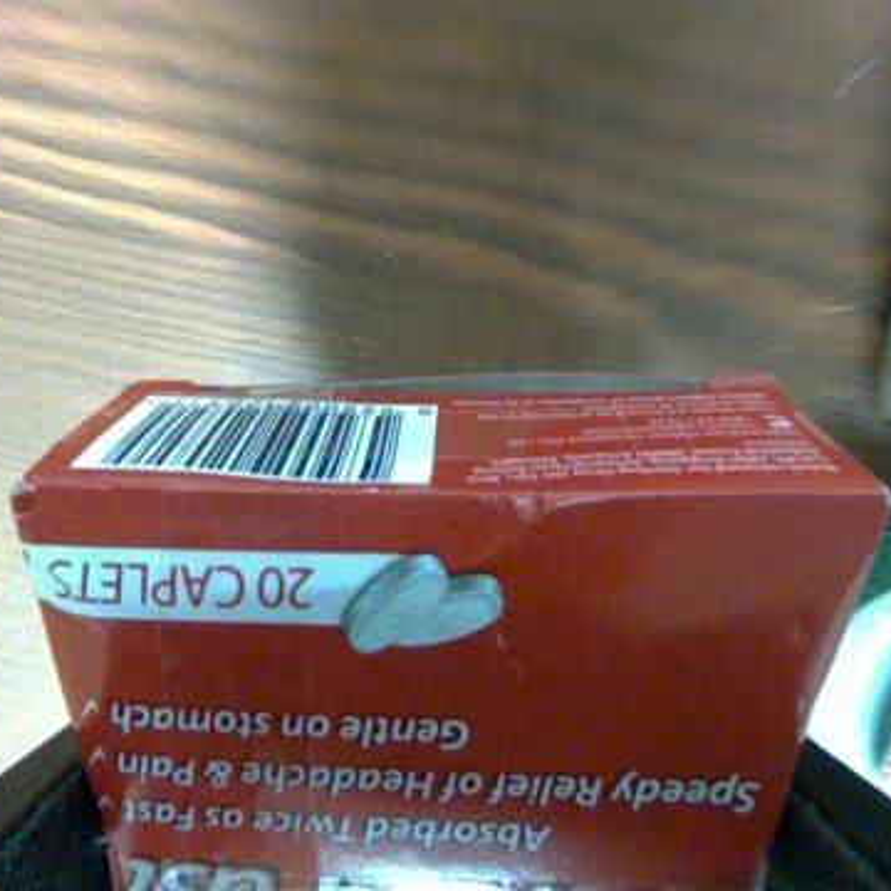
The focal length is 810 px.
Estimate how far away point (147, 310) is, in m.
0.184
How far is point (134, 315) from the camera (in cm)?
18.4
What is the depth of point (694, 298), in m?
0.175
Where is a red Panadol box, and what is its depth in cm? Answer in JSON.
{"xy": [444, 607], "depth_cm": 6.3}
